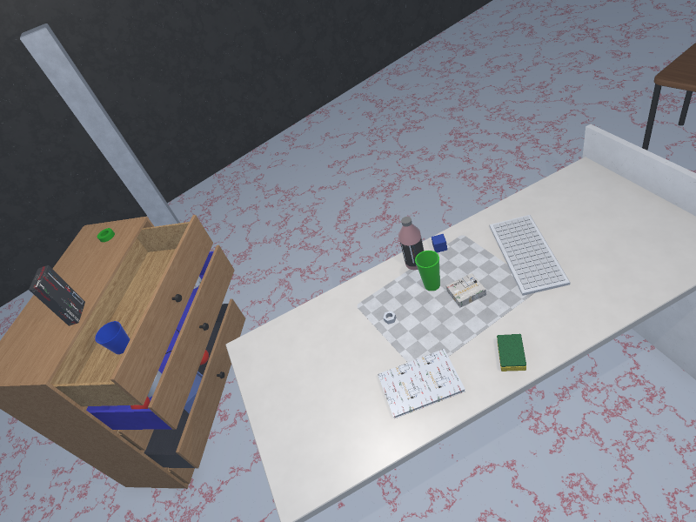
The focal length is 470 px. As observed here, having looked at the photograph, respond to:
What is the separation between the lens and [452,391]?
1.159 metres

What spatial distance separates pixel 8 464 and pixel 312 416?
1848 mm

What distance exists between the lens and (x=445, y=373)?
1197 millimetres

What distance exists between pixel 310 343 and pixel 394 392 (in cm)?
31.5

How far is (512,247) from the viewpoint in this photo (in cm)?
142.5

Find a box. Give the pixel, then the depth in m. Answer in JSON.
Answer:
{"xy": [465, 290], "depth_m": 1.346}

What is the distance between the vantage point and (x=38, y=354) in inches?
55.60

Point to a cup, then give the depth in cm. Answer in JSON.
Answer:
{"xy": [430, 272], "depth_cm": 134.0}

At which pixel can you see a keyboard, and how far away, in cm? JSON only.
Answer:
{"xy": [528, 256], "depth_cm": 138.6}

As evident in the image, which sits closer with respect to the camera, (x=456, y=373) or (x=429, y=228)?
(x=456, y=373)

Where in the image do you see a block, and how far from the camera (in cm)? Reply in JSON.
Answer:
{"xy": [439, 243], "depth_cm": 148.4}

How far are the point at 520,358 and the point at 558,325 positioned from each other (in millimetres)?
155

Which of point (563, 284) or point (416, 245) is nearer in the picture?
point (563, 284)

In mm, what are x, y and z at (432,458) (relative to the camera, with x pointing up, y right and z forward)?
(-718, 309, 1718)

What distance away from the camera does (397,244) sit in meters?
2.541

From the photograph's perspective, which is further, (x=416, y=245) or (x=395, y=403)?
(x=416, y=245)

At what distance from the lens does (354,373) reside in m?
1.279

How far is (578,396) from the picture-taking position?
1.739 m

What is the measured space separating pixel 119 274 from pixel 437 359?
121.8cm

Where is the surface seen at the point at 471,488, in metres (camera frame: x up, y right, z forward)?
(-0.779, 0.422, 1.615)

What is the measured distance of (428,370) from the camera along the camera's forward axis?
1216mm
